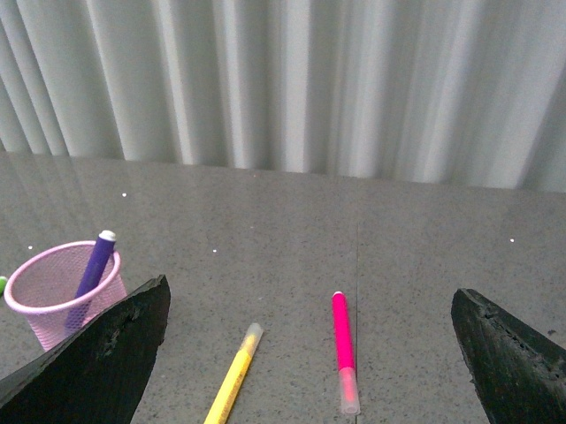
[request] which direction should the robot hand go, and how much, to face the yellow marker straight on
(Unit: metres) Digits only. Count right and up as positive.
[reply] -0.044, -0.209
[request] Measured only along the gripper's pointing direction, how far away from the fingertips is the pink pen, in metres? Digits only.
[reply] 0.134
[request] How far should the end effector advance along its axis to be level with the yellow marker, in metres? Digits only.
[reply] 0.149
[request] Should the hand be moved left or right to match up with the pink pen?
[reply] right
